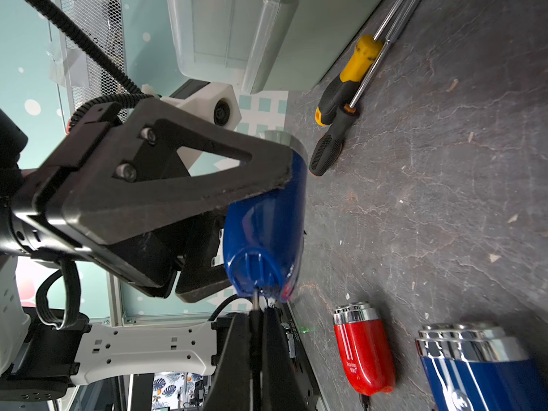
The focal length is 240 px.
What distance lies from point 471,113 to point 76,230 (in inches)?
9.16

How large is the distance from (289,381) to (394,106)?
0.798ft

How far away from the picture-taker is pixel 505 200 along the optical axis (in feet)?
0.511

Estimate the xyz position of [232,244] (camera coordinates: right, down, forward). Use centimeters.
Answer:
(-1.6, 1.4, 9.2)

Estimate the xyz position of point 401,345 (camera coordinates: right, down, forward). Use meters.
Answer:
(0.110, 0.113, 0.228)

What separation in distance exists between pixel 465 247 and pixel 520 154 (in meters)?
0.061

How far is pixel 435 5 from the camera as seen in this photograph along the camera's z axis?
0.197 m

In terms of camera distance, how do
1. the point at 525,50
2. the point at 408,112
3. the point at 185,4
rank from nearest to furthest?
the point at 525,50
the point at 408,112
the point at 185,4

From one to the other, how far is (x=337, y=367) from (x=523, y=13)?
350 millimetres

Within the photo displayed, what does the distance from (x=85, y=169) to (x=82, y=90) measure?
404mm

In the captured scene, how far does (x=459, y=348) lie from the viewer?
0.147 meters

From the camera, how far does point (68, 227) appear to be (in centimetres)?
8.2

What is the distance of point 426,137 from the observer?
206 mm

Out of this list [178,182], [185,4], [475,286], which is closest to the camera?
[178,182]

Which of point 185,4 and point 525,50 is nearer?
point 525,50

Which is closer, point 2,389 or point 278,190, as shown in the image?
point 278,190

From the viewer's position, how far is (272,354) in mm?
74

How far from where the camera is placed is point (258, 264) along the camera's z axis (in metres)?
0.091

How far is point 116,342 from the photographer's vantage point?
1.108 ft

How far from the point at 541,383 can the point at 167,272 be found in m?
0.191

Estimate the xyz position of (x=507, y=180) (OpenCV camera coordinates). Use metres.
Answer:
(0.135, -0.014, 0.155)

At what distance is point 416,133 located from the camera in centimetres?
21.5

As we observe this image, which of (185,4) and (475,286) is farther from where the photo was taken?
(185,4)
